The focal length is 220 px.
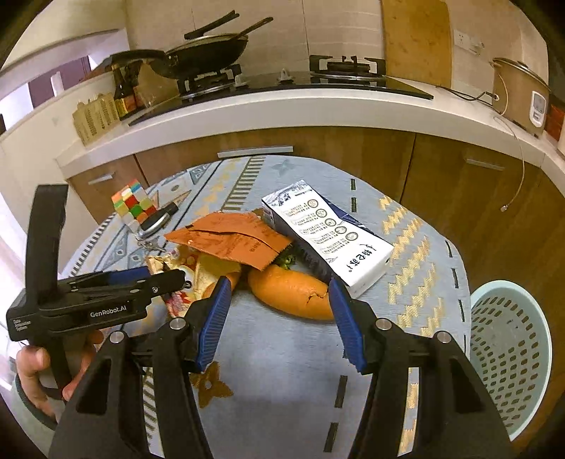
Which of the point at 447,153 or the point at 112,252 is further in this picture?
the point at 447,153

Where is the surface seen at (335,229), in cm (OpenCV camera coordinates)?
(4.9, 0.0, 19.4)

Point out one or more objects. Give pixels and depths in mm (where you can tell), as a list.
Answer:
- carton (328, 237): 186 mm
- basket (509, 353)
- torn orange packet (230, 237): 186 mm
- peel (293, 293): 159 mm

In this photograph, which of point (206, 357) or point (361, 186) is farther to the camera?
point (361, 186)

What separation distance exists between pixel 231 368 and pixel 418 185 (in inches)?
17.76

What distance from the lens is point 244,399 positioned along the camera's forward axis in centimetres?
12.9

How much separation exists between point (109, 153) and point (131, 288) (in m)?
0.47

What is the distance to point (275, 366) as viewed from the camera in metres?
0.15

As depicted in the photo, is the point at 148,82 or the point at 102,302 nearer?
the point at 102,302

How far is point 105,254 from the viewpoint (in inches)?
10.52

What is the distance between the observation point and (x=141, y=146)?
1.214 ft

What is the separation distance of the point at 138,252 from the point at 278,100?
307 mm

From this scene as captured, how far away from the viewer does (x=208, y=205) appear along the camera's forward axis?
0.30 metres

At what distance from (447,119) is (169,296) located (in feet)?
1.54

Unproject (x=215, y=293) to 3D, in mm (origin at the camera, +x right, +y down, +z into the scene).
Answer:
(-32, 31, 99)

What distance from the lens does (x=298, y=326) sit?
0.549 ft

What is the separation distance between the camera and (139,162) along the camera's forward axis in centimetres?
41.7

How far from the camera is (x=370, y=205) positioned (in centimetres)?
24.8
